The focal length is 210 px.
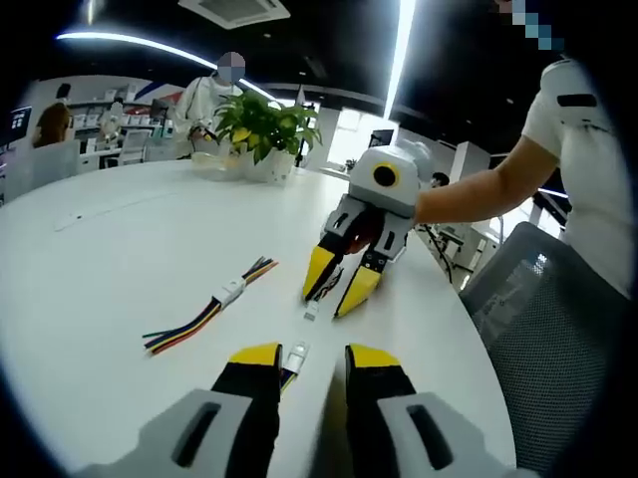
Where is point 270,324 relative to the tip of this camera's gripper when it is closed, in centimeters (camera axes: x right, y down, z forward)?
(-3.2, 0.8, 2.5)

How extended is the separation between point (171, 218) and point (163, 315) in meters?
0.20

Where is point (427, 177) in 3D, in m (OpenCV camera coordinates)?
(0.128, -0.080, 0.209)

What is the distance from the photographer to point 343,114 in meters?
4.64

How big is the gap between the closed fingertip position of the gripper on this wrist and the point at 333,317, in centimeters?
5.4

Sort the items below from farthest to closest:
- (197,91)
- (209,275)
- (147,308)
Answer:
(197,91) → (209,275) → (147,308)

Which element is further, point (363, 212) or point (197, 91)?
point (197, 91)

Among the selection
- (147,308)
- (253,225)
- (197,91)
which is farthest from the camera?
(197,91)

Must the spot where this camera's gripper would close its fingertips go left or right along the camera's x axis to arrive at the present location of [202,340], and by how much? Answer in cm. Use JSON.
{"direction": "left", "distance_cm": 7.3}

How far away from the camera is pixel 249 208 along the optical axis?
38.8 centimetres

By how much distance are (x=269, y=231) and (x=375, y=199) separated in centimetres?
16.2

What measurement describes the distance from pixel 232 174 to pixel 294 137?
237mm

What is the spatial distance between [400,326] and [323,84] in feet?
18.79

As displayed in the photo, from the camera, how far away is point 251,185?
595mm

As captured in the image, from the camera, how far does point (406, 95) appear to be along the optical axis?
3.33 m

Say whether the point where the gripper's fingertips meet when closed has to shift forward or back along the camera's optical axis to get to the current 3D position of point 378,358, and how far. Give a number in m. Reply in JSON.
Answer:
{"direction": "back", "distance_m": 0.037}

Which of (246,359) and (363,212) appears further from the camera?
(363,212)

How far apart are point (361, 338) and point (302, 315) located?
52mm

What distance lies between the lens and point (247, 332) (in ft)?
0.45

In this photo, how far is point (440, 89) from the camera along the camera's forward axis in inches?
99.58

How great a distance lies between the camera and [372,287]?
0.18 m

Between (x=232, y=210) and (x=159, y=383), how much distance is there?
1.049 feet

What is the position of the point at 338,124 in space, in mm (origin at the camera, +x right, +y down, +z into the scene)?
(567, -3150, 4747)

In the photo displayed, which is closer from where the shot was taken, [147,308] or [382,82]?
[147,308]

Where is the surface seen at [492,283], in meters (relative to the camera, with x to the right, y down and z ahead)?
(0.262, 0.053, 0.227)

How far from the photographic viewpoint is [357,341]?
154 millimetres

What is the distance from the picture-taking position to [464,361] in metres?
0.14
